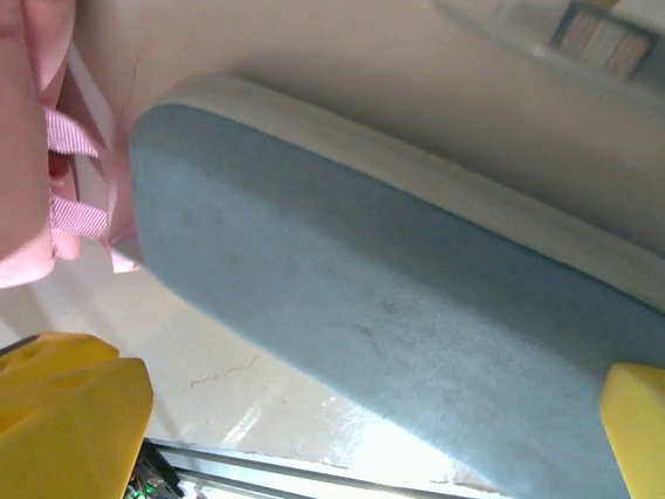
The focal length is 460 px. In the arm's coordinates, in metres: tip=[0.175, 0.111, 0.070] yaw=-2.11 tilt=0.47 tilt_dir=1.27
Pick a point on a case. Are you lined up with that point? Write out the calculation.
Case: pixel (398, 312)
Where the gripper would land: (416, 320)
Error right in the image ≈ -0.004 m
Error up in the image ≈ 0.001 m
Image right, in the arm's axes = (cos(yaw), sin(yaw)) = (cos(-2.11), sin(-2.11)) = (-0.513, -0.858)
Image up, in the arm's axes = (-sin(yaw), cos(yaw)) = (0.858, -0.513)
Move = error right * image right + error up * image up = -0.004 * (-0.513, -0.858) + 0.001 * (0.858, -0.513) = (0.003, 0.003) m
Goal = tip + move = (0.175, 0.111) + (0.003, 0.003) = (0.178, 0.114) m
Length of the move = sqrt(0.003^2 + 0.003^2) = 0.004 m
Lined up (within 0.02 m)? 0.004 < 0.02, so yes
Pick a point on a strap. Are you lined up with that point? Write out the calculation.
Strap: pixel (79, 218)
Where the gripper would land: (416, 320)
Error right in the image ≈ -0.179 m
Error up in the image ≈ -0.037 m, ignoring height (the point only appears above the landing spot because of the viewpoint)
Image right, in the arm's axes = (cos(yaw), sin(yaw)) = (cos(-2.11), sin(-2.11)) = (-0.513, -0.858)
Image up, in the arm's axes = (-sin(yaw), cos(yaw)) = (0.858, -0.513)
Move = error right * image right + error up * image up = -0.179 * (-0.513, -0.858) + (-0.037) * (0.858, -0.513) = (0.060, 0.173) m
Goal = tip + move = (0.175, 0.111) + (0.060, 0.173) = (0.235, 0.284) m
Length of the move = sqrt(0.060^2 + 0.173^2) = 0.183 m
Lined up (within 0.02 m)? 0.183 >= 0.02, so no
